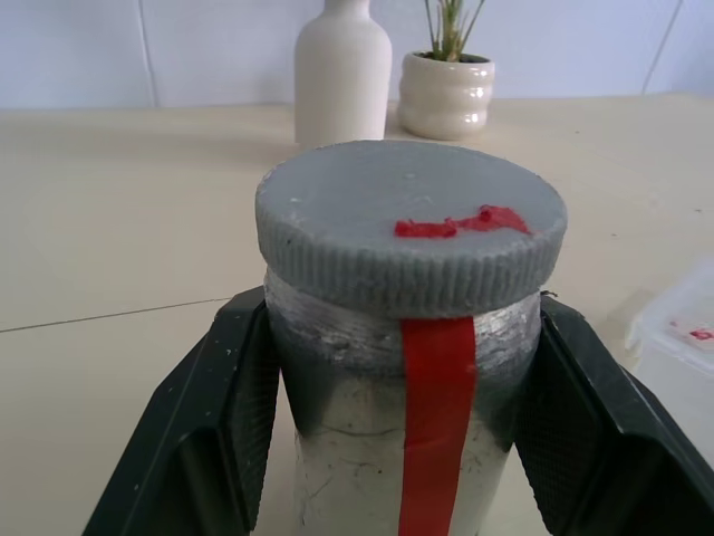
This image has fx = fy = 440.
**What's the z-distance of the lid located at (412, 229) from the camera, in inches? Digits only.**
2

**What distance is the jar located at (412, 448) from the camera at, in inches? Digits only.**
3

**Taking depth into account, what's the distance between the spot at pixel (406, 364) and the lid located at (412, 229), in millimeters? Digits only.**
18

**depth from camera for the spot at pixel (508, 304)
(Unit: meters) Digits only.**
0.06

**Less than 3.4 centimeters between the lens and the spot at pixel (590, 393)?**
nope

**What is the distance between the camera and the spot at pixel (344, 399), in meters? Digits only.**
0.07

